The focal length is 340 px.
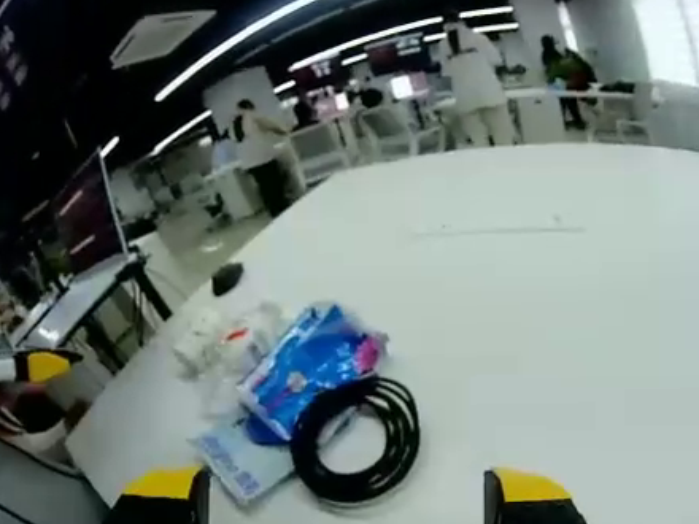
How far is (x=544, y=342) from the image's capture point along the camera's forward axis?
0.938 feet

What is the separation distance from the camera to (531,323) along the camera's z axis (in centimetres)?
31.3

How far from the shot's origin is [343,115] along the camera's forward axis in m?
3.237

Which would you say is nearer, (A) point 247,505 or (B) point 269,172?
(A) point 247,505

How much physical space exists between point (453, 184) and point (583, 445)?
65.5 centimetres

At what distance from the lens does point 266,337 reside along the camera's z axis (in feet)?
1.302

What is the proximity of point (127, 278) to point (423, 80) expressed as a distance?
11.421 feet

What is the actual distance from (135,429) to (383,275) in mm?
426

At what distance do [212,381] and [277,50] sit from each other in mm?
5645

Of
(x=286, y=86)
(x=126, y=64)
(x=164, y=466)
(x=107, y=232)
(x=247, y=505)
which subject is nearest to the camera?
(x=247, y=505)

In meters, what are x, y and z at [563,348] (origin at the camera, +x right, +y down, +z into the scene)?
(0.208, 0.075, 0.270)

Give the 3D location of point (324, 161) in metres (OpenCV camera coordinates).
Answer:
(-0.224, -0.959, 3.072)

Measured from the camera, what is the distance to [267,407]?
0.285 m

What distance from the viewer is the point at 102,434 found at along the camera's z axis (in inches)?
14.19

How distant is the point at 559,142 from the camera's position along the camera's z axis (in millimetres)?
2570

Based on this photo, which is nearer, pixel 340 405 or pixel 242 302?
pixel 340 405

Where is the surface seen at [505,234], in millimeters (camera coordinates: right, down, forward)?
(244, -50, 486)

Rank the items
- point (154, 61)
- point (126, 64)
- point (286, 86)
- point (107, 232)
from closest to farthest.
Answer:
1. point (107, 232)
2. point (126, 64)
3. point (154, 61)
4. point (286, 86)

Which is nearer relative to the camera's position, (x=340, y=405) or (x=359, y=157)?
(x=340, y=405)

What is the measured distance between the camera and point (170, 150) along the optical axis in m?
4.730

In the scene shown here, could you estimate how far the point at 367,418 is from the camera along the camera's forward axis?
0.278 m

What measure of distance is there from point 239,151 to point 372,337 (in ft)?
11.301

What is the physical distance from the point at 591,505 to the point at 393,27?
5.872 m
